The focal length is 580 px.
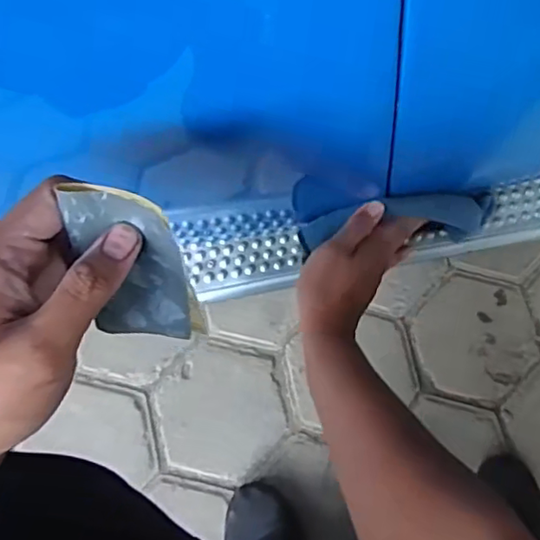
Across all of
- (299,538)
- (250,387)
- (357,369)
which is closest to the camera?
(357,369)

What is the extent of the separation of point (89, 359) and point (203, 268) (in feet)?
1.105

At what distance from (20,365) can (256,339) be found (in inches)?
25.63

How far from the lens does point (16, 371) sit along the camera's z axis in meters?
0.305

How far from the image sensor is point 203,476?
910 mm

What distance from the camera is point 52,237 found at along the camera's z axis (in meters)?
0.349

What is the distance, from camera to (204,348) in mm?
950

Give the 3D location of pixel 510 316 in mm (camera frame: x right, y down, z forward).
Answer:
(388, 76, 879)

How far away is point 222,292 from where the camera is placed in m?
0.720

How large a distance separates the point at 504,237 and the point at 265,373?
1.430 feet

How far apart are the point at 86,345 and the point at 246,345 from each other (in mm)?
242

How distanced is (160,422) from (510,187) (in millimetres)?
618

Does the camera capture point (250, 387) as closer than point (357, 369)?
No

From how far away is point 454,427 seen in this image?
0.863 m

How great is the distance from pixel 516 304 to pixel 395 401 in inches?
19.29

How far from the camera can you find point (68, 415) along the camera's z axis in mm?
917

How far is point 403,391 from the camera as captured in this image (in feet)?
2.908

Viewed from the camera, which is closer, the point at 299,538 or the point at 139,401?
the point at 299,538

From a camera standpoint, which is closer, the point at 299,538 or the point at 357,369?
the point at 357,369

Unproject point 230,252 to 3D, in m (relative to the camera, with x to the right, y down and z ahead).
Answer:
(-0.040, -0.022, 0.724)

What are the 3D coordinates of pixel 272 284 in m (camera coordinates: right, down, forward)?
(0.010, 0.017, 0.720)

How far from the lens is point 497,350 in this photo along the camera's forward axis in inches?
34.33

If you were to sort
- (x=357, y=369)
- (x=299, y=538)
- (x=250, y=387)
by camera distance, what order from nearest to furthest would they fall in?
(x=357, y=369) → (x=299, y=538) → (x=250, y=387)
